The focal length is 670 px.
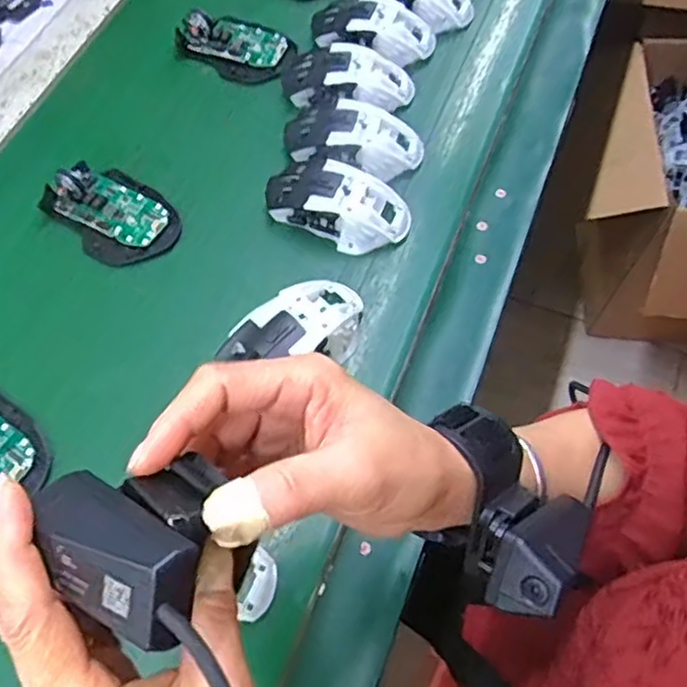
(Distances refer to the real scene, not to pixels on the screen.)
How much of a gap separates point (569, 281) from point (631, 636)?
1.357 meters

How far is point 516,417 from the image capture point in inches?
48.33

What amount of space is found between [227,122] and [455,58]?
0.225 m

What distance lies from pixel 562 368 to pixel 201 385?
3.617 feet

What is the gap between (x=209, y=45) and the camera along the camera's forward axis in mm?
623

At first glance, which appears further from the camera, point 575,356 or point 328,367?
point 575,356

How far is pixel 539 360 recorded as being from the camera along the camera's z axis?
4.078 ft

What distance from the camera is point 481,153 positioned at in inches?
22.61

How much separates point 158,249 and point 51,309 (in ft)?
0.301

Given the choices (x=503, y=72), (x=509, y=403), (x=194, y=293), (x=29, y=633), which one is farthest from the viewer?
(x=509, y=403)

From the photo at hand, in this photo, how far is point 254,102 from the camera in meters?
0.599

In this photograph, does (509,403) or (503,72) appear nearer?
(503,72)

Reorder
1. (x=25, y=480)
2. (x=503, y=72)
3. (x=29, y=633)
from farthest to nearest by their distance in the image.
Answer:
1. (x=503, y=72)
2. (x=25, y=480)
3. (x=29, y=633)

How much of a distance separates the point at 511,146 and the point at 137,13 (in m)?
0.399

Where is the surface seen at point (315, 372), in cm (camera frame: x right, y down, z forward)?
(-1.1, 1.1, 26.0)

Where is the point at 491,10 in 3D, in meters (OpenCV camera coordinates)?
(0.144, -0.326, 0.653)

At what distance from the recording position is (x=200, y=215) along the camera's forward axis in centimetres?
54.4

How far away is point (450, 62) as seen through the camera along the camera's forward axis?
0.629m

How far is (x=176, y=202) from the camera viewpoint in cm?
55.4

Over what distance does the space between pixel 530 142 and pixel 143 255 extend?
1.129ft

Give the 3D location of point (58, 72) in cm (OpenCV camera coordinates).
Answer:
(-26.8, -25.4, 62.7)

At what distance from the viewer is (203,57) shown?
0.625 metres

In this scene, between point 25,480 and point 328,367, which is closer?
point 328,367
